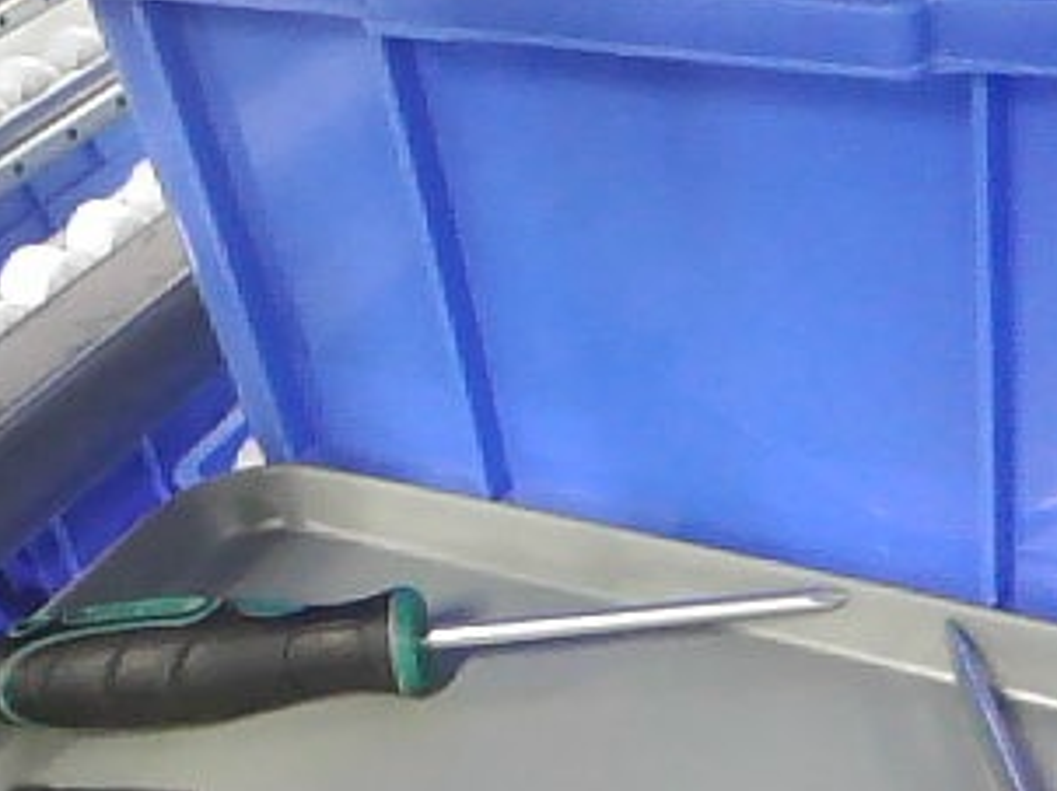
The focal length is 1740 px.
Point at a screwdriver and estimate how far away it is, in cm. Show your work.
Pixel: (176, 659)
Edges: (408, 589), (414, 694)
Size in pixels = sqrt((414 - 408)**2 + (694 - 589)**2) = 105 px
Physical size ~ 2.5 cm
Distance = focal length * physical size / size in pixels = 1740 * 2.5 / 105 = 41.4 cm
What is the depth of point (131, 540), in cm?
46.5
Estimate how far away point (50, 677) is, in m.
0.408
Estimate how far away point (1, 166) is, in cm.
77.0
